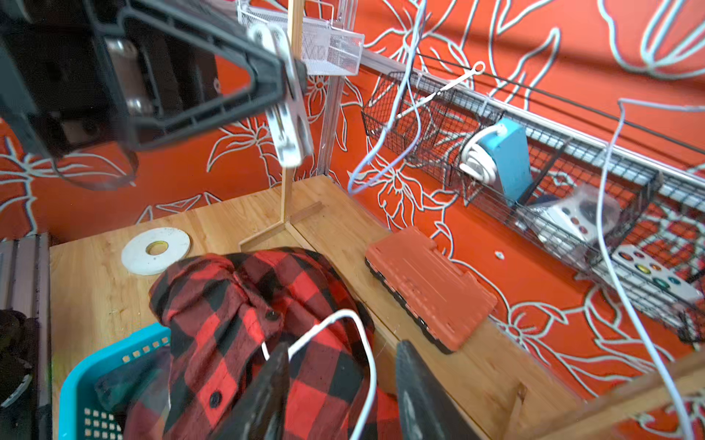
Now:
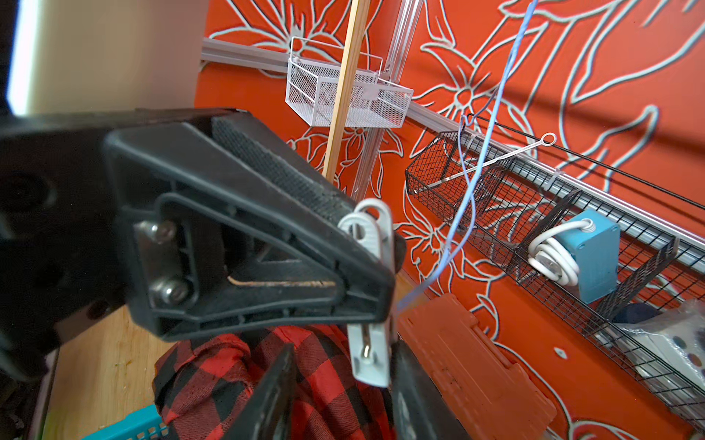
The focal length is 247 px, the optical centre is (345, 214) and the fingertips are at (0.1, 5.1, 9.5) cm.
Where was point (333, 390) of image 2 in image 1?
[309, 291]
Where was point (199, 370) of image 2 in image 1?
[190, 279]
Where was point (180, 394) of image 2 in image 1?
[176, 297]
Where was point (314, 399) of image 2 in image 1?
[295, 298]
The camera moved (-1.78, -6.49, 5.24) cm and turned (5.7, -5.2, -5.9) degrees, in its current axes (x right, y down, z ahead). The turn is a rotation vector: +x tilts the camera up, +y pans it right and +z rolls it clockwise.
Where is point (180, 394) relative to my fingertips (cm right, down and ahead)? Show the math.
Match in image 1: (176, 297)
Lens distortion: small
With the camera's turn undone = (176, 297) rotated by (-5.7, 5.2, 5.9) degrees = (193, 303)
Shift in y = 303 - 394 = -91 px
Pixels from centre = 303 - 214 = 89 px
Depth = (focal length · move down - pixels from centre · move ahead) / shift = (247 · (-6.49) - 89 · 5.24) / (-91) = (-1603.03 - 466.36) / (-91) = -2069.39 / (-91) = 22.7 cm
Right of the camera ≈ -15.1 cm
Down from the camera ≈ 15.5 cm
From the fingertips = (right, down, depth) - fingertips = (-15.1, 15.5, 22.7) - (0.1, 5.1, 9.5) = (-15.2, 10.4, 13.2) cm
Between the fingers? no
